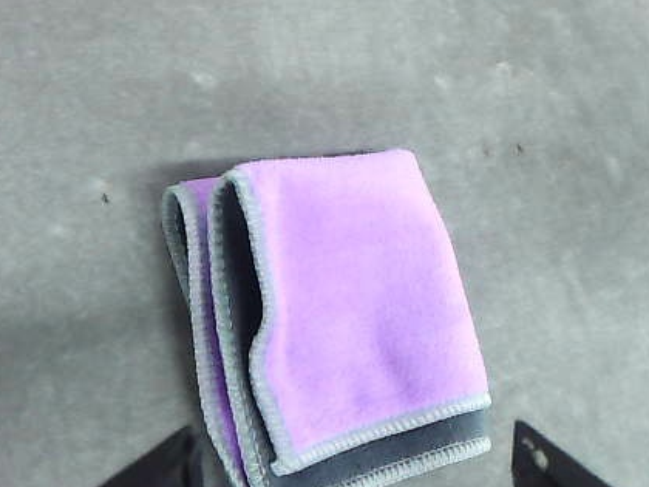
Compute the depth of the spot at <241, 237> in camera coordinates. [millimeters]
253

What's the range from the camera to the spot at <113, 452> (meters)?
0.240

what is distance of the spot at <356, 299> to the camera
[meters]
0.267

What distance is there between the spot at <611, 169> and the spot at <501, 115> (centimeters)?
8.3

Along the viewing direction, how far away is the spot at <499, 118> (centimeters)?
37.7

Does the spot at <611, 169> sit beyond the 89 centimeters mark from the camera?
No.

